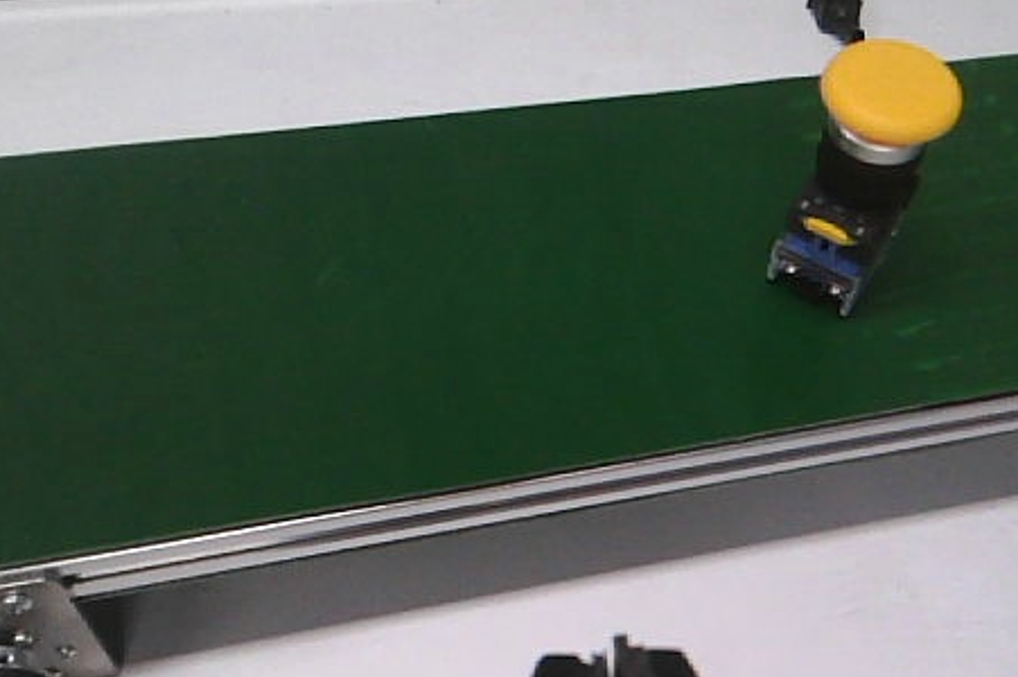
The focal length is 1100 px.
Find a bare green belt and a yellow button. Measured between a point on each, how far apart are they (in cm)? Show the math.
Bare green belt: at (147, 341), depth ≈ 32.8 cm
Yellow button: at (890, 91), depth ≈ 30.1 cm
Offset across the image ≈ 22.2 cm
Depth offset = 32.8 - 30.1 = 2.7 cm
Straight-line distance = √(offset across the image² + depth offset²) = √(22.2² + 2.7²) = 22.4 cm
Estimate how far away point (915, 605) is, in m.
0.38
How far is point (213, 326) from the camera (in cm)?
33.3
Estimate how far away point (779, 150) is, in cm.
39.1
